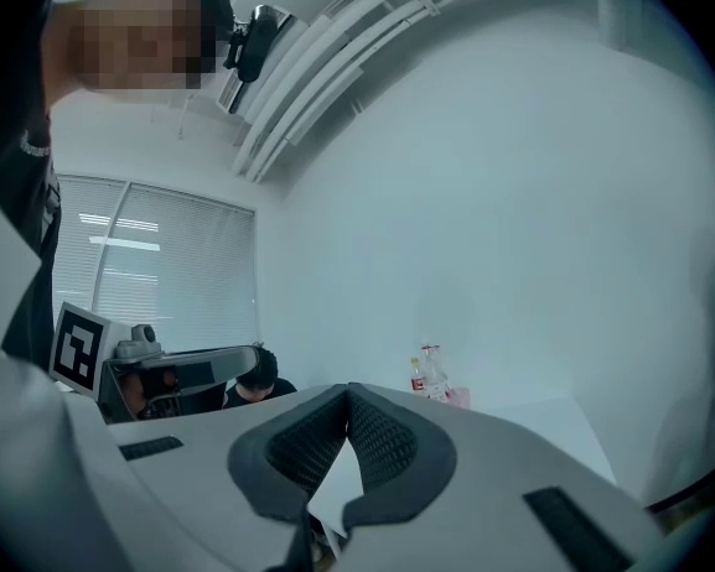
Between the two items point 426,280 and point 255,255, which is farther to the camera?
point 255,255

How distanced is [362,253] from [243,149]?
4.439ft

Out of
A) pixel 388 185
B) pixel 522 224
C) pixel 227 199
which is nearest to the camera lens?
pixel 522 224

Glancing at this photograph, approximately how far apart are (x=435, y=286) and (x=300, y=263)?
37.81 inches

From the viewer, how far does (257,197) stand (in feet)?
4.804

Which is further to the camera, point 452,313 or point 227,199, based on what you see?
point 227,199

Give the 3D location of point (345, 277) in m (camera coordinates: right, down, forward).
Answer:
(-0.068, -0.045, 1.028)

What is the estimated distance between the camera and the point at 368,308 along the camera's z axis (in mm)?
908

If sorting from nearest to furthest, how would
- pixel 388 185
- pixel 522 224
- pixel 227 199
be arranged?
pixel 522 224, pixel 388 185, pixel 227 199

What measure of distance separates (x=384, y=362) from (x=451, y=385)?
1.014ft

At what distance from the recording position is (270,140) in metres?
1.184

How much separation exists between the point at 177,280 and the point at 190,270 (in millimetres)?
107

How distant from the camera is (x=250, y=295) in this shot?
49.35 inches

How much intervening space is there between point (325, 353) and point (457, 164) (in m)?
1.183

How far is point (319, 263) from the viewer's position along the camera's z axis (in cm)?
118.6

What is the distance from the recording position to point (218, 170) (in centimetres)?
125.7

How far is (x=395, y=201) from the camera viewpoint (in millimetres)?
861

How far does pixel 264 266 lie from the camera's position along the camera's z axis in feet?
4.505

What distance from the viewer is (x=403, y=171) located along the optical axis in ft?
2.761

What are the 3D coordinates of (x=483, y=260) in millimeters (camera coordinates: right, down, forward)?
(452, -93, 601)

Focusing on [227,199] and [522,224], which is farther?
[227,199]

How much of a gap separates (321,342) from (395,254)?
2.228 feet

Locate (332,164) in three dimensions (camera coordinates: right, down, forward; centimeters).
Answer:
(-17.4, -88.5, 122.0)
